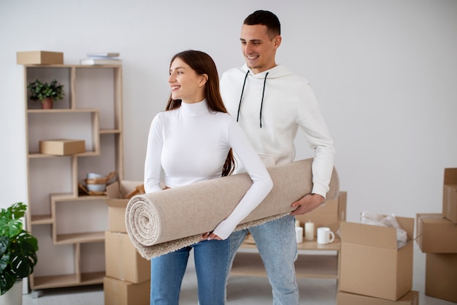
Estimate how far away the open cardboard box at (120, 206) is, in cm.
369.1
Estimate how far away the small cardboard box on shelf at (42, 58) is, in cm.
369.1
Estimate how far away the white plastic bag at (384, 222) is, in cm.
354.7
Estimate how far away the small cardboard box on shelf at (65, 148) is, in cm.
376.6
